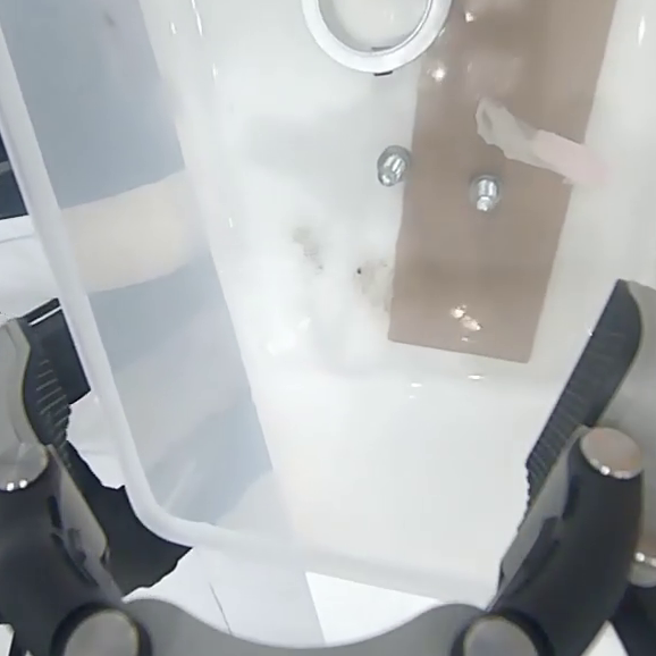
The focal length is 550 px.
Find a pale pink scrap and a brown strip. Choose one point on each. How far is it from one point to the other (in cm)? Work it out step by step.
Pale pink scrap: pixel (552, 144), depth ~ 19.2 cm
Brown strip: pixel (527, 52), depth ~ 18.1 cm
Offset across the image ~ 3.1 cm
Depth offset = 19.2 - 18.1 = 1.1 cm
Total distance = sqrt(offset across the image**2 + depth offset**2) = sqrt(3.1**2 + 1.1**2) = 3.3 cm
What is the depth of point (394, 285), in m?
0.236
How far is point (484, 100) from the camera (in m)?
0.191
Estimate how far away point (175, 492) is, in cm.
21.7
